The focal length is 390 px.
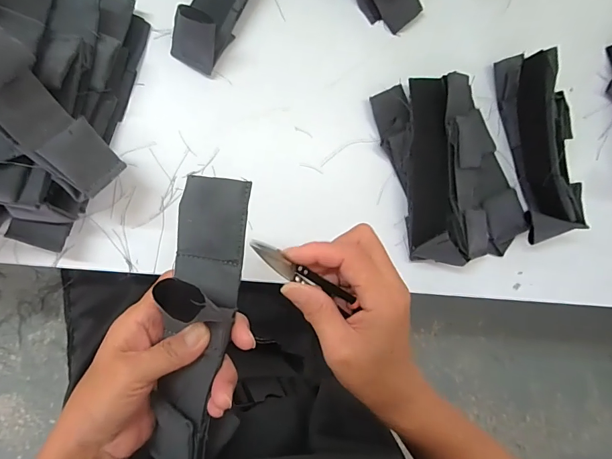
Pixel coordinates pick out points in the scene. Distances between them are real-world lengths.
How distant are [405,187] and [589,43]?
30.8 centimetres

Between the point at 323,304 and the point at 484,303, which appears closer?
the point at 323,304

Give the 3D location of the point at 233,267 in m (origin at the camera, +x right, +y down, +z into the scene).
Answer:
(-0.047, 0.024, 0.245)

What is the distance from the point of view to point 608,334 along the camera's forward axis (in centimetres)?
139.2

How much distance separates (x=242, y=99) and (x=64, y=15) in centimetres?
17.4

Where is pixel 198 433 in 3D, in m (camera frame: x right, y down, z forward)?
(-0.067, 0.125, 0.235)

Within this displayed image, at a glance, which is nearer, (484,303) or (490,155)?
(490,155)

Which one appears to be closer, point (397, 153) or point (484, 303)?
point (397, 153)

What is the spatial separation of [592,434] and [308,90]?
1678mm

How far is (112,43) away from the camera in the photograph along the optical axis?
34.3 cm

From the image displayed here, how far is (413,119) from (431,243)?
13.4cm

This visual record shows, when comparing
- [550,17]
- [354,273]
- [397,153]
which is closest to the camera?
[354,273]

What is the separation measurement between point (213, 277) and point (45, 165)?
0.17 meters

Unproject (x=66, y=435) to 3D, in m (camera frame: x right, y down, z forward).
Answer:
(-0.141, 0.121, 0.219)

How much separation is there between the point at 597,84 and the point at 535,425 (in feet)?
4.31

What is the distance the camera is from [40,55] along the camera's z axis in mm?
303

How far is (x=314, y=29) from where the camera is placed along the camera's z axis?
42.7cm

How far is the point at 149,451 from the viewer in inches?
10.31

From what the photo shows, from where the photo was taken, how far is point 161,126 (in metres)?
0.39

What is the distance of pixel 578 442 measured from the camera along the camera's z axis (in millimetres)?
1444

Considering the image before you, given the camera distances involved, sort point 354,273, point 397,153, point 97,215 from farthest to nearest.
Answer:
point 397,153, point 97,215, point 354,273

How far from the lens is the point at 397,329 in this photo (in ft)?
0.76

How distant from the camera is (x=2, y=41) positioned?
0.25 metres
